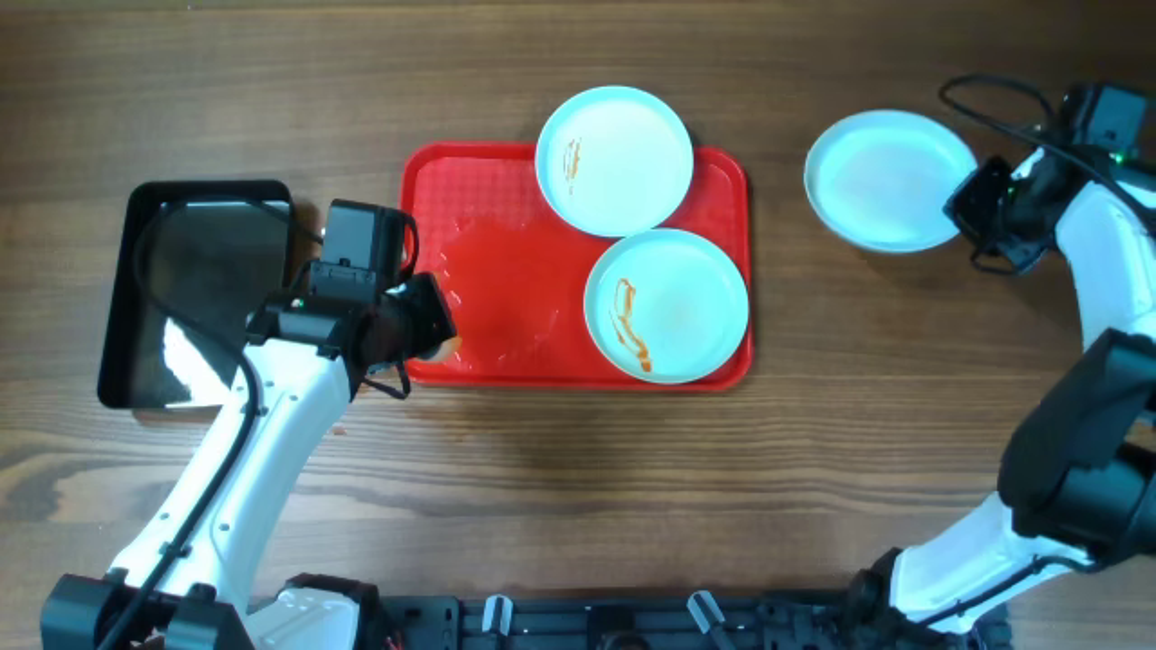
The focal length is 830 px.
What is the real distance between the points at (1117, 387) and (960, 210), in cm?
36.5
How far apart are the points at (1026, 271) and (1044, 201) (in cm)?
16.6
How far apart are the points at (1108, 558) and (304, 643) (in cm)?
52.8
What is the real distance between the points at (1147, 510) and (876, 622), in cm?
27.5
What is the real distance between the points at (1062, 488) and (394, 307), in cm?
49.0
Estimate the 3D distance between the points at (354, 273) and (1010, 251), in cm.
60.1
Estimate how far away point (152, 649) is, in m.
0.467
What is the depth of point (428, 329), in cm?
73.4
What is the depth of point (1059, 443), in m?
0.471
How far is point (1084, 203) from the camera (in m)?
0.587
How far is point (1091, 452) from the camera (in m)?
0.462
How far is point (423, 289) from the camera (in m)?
0.734
